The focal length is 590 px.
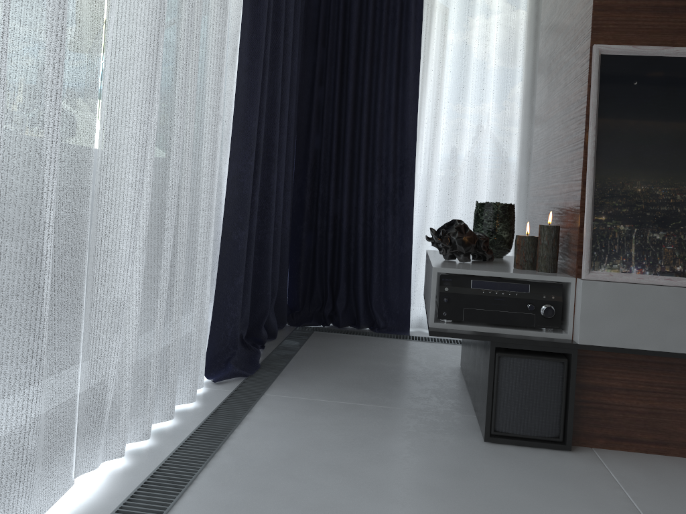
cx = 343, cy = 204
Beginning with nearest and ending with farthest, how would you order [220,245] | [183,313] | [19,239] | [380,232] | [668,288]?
[19,239]
[668,288]
[183,313]
[220,245]
[380,232]

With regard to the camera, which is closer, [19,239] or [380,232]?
[19,239]

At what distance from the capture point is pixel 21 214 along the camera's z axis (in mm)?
1047

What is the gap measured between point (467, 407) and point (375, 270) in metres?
1.26

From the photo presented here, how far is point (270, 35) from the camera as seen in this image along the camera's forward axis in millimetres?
2602

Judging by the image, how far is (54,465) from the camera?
3.94ft

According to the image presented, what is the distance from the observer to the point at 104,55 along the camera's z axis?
1274mm

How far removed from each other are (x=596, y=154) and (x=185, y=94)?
1.21m

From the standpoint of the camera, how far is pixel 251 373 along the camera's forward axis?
89.8 inches

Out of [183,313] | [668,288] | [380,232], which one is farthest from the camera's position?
[380,232]

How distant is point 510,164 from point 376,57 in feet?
3.12

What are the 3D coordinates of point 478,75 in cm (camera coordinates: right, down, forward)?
(76, -72, 331)

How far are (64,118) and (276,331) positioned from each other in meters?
1.89

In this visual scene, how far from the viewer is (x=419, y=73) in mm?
3259

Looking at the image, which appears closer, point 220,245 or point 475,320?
point 475,320

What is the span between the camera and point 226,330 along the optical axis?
2266 mm

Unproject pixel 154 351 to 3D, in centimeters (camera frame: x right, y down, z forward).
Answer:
(-51, 40, 160)

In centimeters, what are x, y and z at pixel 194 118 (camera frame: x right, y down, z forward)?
(-45, -26, 180)

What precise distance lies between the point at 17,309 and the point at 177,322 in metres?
0.72

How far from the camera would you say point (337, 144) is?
3.28 meters

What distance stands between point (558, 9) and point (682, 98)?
69 cm

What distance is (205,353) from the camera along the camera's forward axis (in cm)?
206

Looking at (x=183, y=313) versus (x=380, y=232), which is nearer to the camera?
(x=183, y=313)
